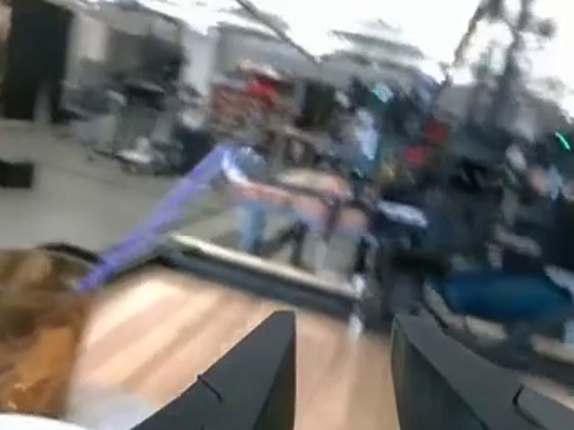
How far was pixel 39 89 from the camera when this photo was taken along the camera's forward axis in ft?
16.509

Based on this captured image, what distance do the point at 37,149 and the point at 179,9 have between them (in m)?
1.864

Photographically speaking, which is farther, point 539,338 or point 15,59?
point 15,59

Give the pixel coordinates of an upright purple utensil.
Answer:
[159,218]

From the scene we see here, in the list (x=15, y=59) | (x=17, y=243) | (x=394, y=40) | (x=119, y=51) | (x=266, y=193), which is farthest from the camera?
(x=119, y=51)

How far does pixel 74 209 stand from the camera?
4443 millimetres

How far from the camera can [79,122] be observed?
17.902 ft

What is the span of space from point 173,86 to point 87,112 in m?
0.946

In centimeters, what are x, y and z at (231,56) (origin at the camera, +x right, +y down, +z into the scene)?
(-49.0, -141.8, 497.0)

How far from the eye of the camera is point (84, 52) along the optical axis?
17.466 ft

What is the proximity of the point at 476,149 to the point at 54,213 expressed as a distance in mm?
4111

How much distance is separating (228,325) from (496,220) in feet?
1.114

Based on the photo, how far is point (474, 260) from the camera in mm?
551

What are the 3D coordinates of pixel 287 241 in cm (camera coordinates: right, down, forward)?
(0.2, 12.3, 242.6)

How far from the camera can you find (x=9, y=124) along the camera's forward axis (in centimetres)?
498.8

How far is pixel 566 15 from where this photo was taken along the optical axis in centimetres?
361.5

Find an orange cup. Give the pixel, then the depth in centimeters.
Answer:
(25,335), 36.4 centimeters

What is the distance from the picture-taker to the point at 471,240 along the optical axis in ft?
1.785

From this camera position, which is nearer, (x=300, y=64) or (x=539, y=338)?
(x=539, y=338)
